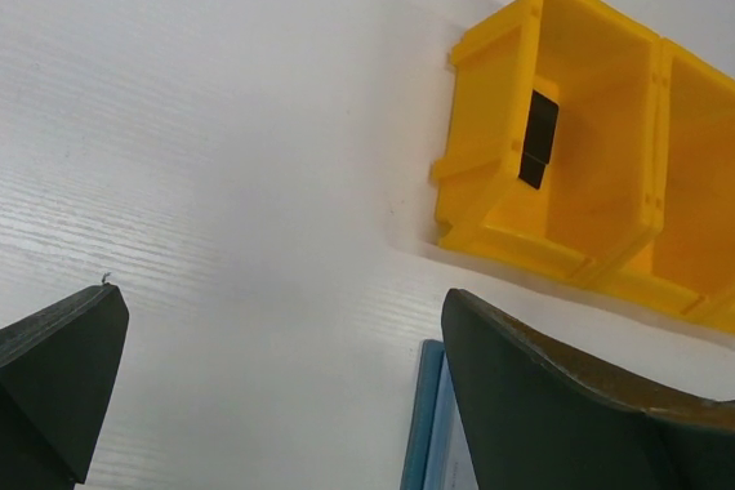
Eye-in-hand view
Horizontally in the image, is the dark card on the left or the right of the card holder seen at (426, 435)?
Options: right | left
right
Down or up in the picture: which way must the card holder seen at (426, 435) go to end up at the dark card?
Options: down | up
up
